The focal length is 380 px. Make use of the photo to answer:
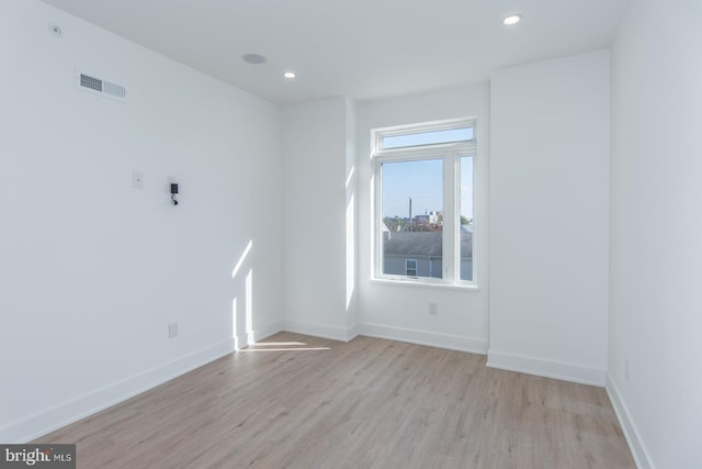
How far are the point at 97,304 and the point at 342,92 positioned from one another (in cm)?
302

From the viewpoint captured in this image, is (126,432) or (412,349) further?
(412,349)

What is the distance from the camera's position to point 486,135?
381 cm

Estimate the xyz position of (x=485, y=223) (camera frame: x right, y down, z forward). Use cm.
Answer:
(138, -11, 388)

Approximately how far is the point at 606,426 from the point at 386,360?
1799mm

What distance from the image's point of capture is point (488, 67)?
342 cm

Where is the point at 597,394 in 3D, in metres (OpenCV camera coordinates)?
(1.94, 1.26, 2.96)

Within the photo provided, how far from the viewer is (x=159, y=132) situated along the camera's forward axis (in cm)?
317

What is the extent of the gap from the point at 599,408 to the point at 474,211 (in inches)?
78.3

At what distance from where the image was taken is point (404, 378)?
3.29 meters

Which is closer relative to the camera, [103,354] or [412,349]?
[103,354]

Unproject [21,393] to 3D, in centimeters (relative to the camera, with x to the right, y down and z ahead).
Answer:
(-201, 97, 230)

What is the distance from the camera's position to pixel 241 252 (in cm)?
405

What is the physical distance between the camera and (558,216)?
3270mm

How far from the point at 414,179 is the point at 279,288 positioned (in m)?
2.07

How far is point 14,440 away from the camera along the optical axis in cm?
226

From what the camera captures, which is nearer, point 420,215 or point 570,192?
point 570,192

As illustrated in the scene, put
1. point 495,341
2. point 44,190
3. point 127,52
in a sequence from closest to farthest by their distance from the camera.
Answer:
1. point 44,190
2. point 127,52
3. point 495,341

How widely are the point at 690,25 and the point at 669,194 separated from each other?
2.33 ft

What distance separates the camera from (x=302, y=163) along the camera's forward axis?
14.8ft

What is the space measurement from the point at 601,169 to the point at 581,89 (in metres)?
0.70

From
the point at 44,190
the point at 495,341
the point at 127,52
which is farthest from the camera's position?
the point at 495,341

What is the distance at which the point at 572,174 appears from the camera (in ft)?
10.5
